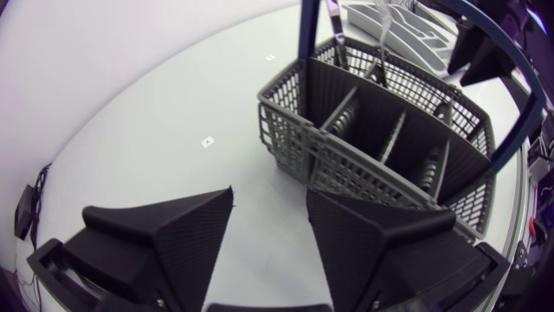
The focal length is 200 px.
lens-to-point (336, 101) distance	19.1 cm.
d(point (207, 165), point (215, 165))	1.4 cm.
viewer distance to point (215, 165)	26.3 cm.
distance from camera to point (108, 136)	34.1 cm.
point (235, 264) camera distance	18.5 cm.
